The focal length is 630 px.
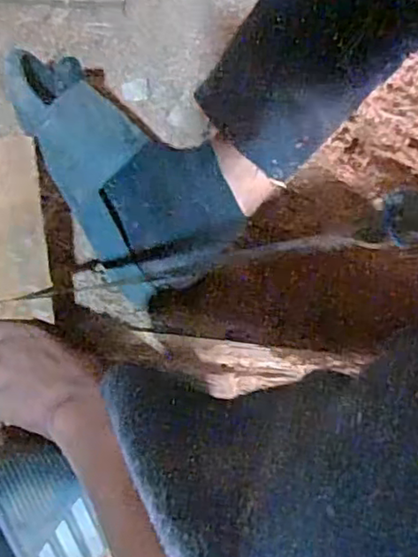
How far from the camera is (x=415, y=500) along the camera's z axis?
8.64 inches

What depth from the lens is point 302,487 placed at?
0.724ft

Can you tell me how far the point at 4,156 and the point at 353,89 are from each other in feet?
0.942

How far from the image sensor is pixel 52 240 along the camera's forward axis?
1.937 ft

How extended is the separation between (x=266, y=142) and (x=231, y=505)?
0.372m

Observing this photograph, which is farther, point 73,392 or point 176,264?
point 176,264

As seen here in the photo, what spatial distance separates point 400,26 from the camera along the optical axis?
1.596ft

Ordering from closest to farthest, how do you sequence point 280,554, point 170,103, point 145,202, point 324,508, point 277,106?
point 280,554 < point 324,508 < point 277,106 < point 145,202 < point 170,103

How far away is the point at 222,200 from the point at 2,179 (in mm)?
203

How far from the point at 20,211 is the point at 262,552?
38.3cm

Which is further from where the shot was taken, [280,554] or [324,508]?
[324,508]

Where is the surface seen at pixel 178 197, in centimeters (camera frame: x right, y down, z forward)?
(-2.9, -7.6, 58.5)

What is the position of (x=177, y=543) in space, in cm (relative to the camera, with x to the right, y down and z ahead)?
(-1.0, 7.7, 18.7)

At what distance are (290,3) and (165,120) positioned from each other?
0.194 meters

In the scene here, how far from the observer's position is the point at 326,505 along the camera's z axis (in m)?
0.215

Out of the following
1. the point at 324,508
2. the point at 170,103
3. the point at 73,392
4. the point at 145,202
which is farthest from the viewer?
the point at 170,103

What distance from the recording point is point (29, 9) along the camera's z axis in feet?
2.270

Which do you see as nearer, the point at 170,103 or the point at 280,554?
the point at 280,554

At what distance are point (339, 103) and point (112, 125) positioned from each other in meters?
0.198

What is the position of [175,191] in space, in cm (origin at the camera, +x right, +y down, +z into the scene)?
(-3.2, -8.1, 58.3)

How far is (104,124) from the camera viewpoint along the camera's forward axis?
55.5 centimetres

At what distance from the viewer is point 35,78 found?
54.1 cm

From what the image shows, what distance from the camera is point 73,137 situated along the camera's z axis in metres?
0.550
